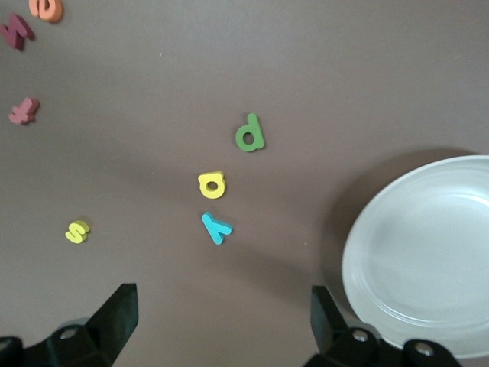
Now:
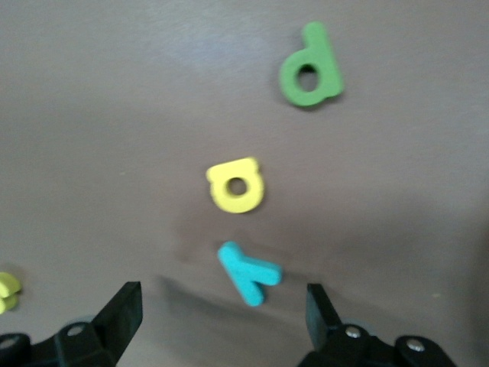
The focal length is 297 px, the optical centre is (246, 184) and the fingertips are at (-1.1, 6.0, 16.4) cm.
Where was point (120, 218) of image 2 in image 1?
[150, 196]
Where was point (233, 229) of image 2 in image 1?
[209, 206]
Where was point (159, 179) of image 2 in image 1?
[172, 178]
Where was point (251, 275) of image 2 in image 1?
[217, 229]
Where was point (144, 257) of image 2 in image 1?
[161, 217]
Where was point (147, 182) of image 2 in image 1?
[166, 179]
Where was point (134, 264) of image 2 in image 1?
[155, 221]
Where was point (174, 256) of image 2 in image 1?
[178, 217]
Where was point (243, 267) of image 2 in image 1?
[213, 225]
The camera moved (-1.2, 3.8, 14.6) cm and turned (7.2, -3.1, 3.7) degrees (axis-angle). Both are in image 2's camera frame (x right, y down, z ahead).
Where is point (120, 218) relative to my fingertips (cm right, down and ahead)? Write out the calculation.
Match in image 1: (150, 196)
Lens distortion: small
With the camera's turn undone = (150, 196) rotated by (-7.2, 3.1, -3.7) degrees = (168, 239)
Parallax in x = 168 - 120 = 48 px
Pixels from centre = 168 - 246 = -78 px
Depth = (focal length * move right - pixels from centre * move ahead) / parallax = (297 * (-1.2) - (-78) * 14.6) / 48 = (-356.4 - (-1138.8)) / 48 = 782.4 / 48 = 16.3 cm
Right of the camera = (x - centre x) * depth / focal length = (120 - 246) * 16.3 / 297 = -6.9 cm
Down from the camera = (y - centre y) * depth / focal length = (218 - 184) * 16.3 / 297 = 1.9 cm
From the fingertips = (right, down, depth) - fingertips = (-6.9, 1.9, 16.3) - (-1.1, 6.0, 16.4) = (-5.8, -4.1, -0.1) cm
Between the fingers? no
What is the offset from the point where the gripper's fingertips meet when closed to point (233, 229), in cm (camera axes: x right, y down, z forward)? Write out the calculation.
Match in image 1: (209, 206)
Lens distortion: small, but the parallax is too slight for a reliable depth
Depth ≈ 15.3 cm
Right of the camera = (x - centre x) * depth / focal length = (233 - 246) * 15.3 / 297 = -0.7 cm
Down from the camera = (y - centre y) * depth / focal length = (229 - 184) * 15.3 / 297 = 2.3 cm
From the fingertips = (right, down, depth) - fingertips = (-0.7, 2.3, 15.3) - (-1.1, 6.0, 16.4) = (0.4, -3.7, -1.1) cm
Between the fingers? no
